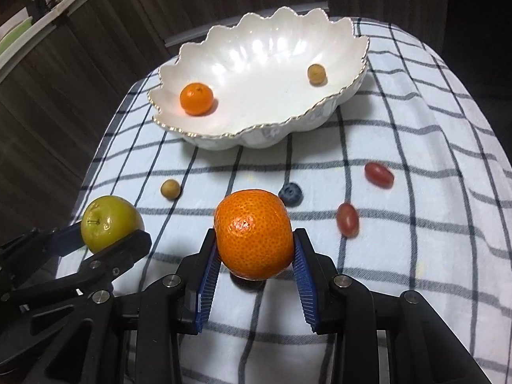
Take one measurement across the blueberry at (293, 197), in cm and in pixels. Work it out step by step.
True span ≈ 2.3 cm
Opposite edges: (284, 185), (299, 205)
Apparent span = √((299 - 284)² + (205 - 185)²) = 25 px
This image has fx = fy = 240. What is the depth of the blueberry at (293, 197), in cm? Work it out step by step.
Depth = focal length × true span / apparent span = 240 × 2.3 / 25 = 22.1 cm
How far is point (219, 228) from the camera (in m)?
0.104
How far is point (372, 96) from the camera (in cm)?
26.3
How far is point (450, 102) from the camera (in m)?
0.219
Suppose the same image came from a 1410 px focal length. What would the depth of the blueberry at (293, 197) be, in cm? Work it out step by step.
Depth = focal length × true span / apparent span = 1410 × 2.3 / 25 = 129.7 cm
